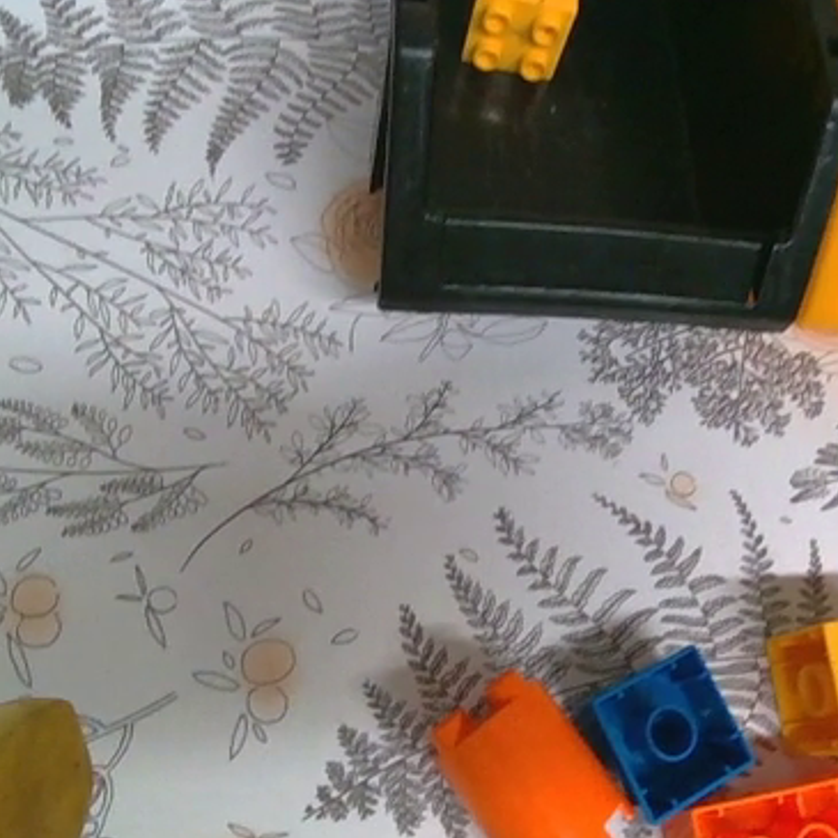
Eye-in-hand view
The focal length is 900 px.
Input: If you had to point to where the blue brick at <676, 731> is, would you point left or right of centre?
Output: Right
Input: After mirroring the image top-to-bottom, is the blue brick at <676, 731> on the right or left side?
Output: Right
